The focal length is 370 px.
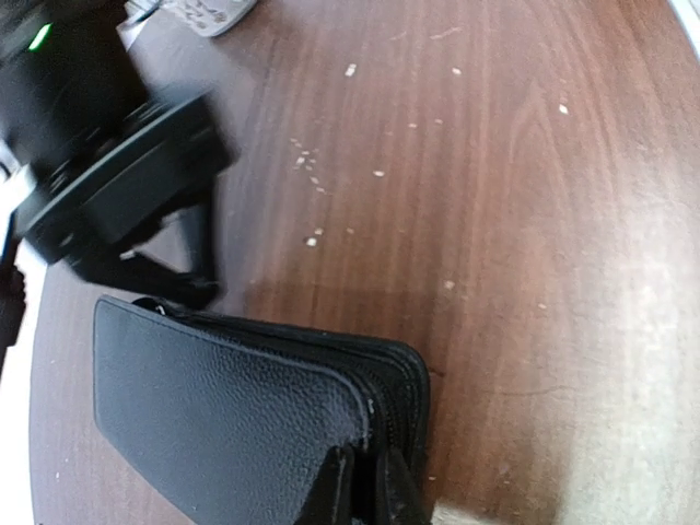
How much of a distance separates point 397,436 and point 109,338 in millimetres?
181

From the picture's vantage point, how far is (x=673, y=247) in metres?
0.097

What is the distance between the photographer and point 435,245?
0.464 ft

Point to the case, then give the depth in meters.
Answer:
[220, 406], 0.121 meters

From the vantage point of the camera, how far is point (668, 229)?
9.9 cm

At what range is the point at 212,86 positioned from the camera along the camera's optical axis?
26.3 cm

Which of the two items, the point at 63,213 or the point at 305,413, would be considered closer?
the point at 63,213

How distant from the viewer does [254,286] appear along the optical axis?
0.597ft

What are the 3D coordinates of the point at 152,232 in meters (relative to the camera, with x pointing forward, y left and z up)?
(0.121, 0.077, 0.015)

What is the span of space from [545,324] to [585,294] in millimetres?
18

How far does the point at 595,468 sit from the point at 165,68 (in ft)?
1.630

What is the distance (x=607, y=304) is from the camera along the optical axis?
106 millimetres

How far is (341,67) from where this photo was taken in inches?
7.61

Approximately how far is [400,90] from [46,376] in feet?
1.626

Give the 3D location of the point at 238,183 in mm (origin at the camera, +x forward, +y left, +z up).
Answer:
(209, 72, 54)

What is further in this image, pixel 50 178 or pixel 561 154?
pixel 561 154

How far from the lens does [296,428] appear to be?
102mm

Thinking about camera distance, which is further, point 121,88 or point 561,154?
point 561,154
